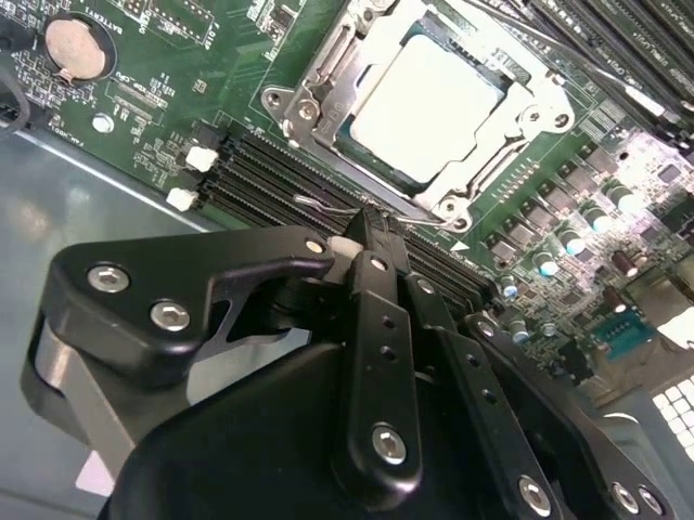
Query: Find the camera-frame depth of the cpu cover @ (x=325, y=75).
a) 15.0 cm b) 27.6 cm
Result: a
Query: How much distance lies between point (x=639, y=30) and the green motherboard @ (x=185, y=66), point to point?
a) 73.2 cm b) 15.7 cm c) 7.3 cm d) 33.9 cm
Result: b
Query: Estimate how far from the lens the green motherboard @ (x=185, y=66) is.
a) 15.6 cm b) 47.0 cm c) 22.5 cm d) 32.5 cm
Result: a
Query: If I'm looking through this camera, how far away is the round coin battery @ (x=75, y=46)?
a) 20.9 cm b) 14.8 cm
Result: b
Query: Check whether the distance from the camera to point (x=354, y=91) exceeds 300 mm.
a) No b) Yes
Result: a
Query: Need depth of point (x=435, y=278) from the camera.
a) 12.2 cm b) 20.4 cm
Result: b
